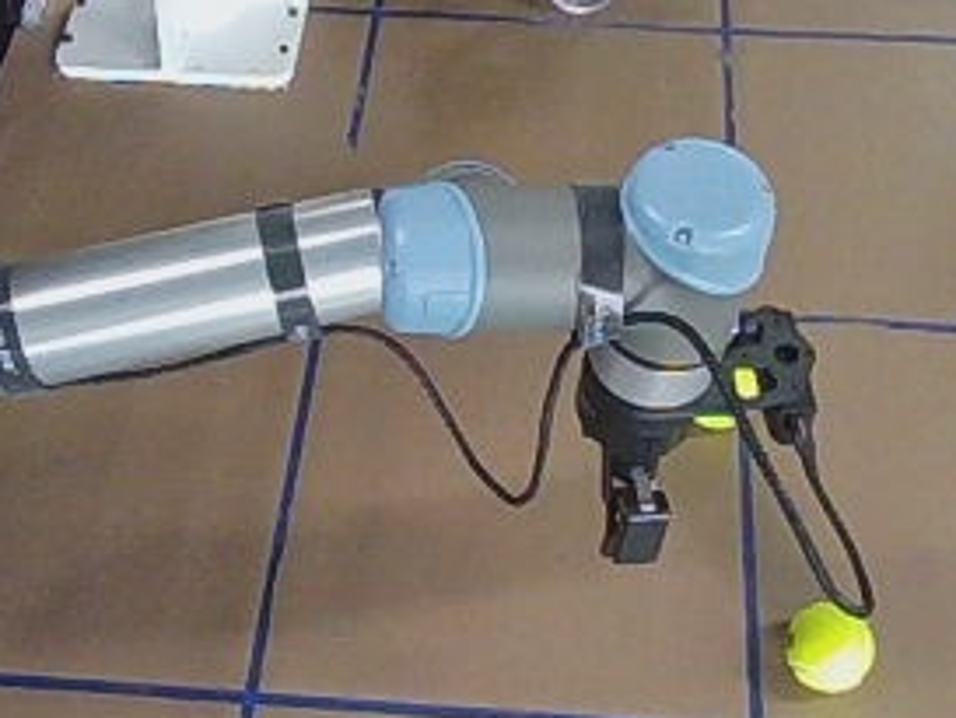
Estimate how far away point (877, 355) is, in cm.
121.0
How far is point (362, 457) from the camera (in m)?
1.15
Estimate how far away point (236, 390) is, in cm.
118.7
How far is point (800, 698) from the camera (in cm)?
101.8
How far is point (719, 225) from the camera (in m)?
0.61
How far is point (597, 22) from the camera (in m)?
1.47
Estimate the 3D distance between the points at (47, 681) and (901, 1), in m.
1.16
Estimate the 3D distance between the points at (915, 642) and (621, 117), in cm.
62.5
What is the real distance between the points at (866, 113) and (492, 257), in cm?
88.9
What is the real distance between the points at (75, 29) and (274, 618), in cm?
75.0
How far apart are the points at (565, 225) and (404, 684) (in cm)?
52.7
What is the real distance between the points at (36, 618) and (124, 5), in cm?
72.3
